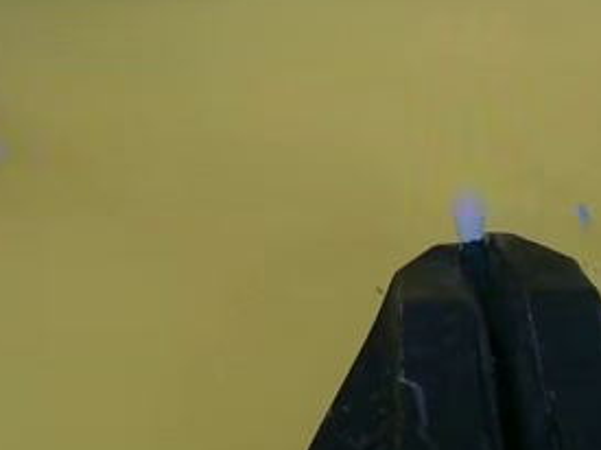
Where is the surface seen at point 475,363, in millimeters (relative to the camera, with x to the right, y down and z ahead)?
(14, 12, 70)

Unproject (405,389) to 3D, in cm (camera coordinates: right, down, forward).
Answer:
(0.8, 1.3, 6.8)

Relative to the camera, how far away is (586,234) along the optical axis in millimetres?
122

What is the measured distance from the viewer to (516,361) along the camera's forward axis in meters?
0.071

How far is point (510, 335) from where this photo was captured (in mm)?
74

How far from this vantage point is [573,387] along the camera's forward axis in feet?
0.217

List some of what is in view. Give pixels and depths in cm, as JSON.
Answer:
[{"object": "match", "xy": [468, 217], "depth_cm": 12.4}]

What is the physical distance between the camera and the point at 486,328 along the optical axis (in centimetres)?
7.5

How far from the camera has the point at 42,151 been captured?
134mm

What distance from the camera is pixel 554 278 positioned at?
3.10 inches

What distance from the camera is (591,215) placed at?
12.4 centimetres
